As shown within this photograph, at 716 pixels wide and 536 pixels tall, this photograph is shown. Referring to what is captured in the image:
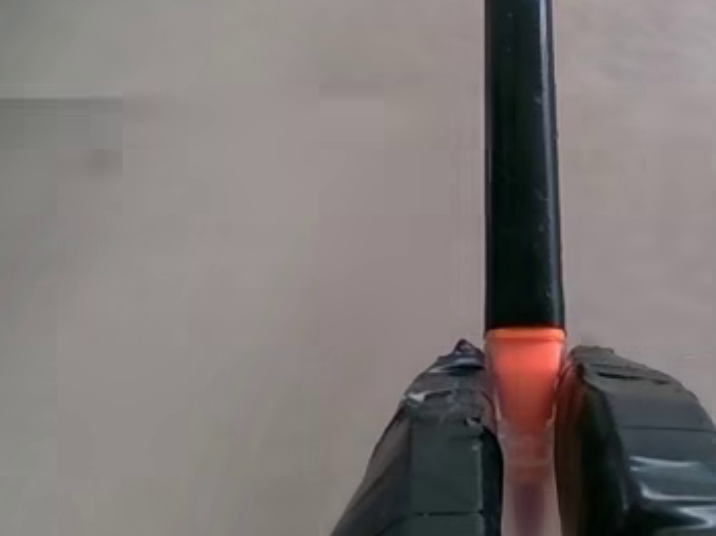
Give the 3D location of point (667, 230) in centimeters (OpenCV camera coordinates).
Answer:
(5.2, -0.6, 13.2)

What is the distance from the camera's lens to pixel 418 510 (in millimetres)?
64

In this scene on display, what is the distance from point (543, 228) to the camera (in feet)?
0.315

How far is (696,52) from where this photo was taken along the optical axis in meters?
0.144

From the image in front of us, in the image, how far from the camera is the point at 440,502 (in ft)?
0.213

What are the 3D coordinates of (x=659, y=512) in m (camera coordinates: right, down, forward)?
(0.024, 0.019, 0.060)

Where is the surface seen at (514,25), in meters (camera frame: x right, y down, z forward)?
(0.021, -0.031, 0.105)

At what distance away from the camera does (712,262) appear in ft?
0.416

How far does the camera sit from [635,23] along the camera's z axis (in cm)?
15.0

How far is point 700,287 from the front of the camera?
0.413ft

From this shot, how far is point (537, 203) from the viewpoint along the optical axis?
0.097 metres

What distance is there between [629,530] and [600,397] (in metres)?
0.017

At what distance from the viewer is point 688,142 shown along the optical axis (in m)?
0.137
